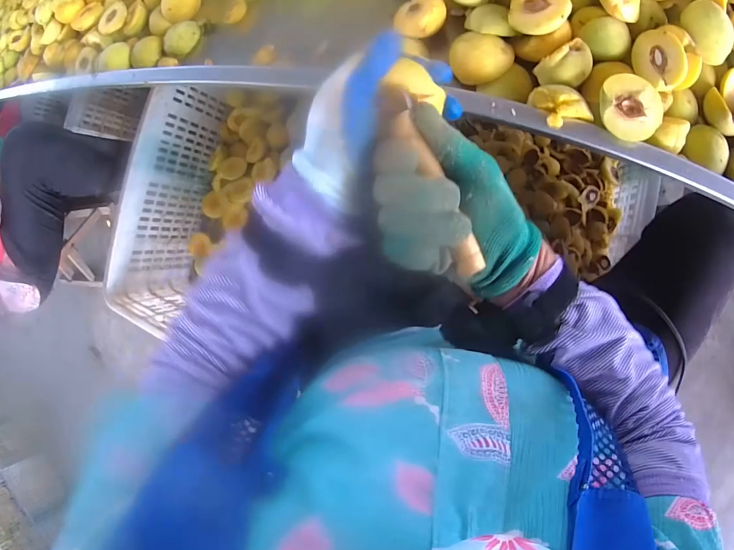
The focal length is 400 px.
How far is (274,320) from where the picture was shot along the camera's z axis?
0.966 feet

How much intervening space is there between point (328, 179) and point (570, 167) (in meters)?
0.46

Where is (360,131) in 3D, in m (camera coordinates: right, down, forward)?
(-0.004, -0.093, 0.248)

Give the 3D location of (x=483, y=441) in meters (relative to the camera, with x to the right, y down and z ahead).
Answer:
(0.068, 0.096, 0.212)

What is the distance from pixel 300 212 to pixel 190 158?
664 mm

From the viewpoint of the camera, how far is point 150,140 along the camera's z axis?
2.158 ft

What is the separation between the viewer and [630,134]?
0.898 feet

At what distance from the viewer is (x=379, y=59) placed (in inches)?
9.41

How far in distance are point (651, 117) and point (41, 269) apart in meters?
1.05

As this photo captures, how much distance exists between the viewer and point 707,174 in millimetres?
283

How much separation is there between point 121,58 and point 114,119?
0.54 m

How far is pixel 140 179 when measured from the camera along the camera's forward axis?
66.9 cm

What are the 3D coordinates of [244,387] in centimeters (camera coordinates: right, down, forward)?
(-8.1, 7.5, 25.3)

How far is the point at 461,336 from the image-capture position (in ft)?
1.58

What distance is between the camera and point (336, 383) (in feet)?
0.83

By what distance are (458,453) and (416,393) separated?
0.05 metres

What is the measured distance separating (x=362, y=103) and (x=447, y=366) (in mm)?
180

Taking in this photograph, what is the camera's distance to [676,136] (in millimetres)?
279
